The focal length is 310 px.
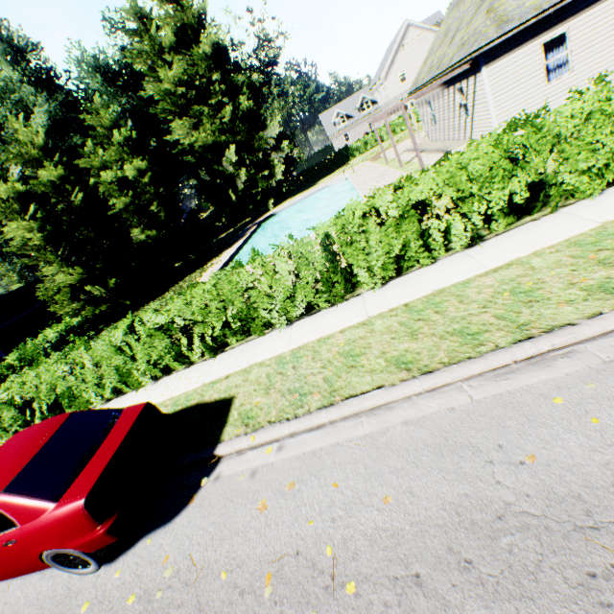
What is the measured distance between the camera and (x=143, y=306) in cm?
2166

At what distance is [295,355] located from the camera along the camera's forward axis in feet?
19.8

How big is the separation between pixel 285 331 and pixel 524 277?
15.2 feet

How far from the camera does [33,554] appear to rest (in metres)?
3.87

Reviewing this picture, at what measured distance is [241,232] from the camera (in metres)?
32.4

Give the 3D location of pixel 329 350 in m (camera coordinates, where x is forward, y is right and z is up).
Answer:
(5.61, 0.41, -0.80)

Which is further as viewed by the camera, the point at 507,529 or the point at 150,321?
the point at 150,321

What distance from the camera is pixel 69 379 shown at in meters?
8.34

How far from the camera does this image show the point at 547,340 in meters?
3.61

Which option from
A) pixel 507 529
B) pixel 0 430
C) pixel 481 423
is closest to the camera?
pixel 507 529

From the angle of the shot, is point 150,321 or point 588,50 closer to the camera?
point 150,321

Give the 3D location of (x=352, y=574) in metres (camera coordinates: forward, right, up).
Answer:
(2.70, 0.40, -2.35)

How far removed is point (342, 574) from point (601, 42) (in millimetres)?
18869

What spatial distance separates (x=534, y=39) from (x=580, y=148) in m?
10.5

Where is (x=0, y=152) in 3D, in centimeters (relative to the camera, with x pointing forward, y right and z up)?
(2942, -2938, 1485)

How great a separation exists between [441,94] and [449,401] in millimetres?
19133

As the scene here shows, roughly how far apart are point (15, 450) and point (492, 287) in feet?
24.7

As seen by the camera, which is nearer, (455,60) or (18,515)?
(18,515)

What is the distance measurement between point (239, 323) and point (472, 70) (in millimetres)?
14604

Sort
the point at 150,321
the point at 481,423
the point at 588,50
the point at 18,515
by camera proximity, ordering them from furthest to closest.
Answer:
the point at 588,50
the point at 150,321
the point at 18,515
the point at 481,423

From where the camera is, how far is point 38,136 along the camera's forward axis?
20375mm

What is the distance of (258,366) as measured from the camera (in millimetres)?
6398

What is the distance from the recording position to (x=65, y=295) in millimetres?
19172
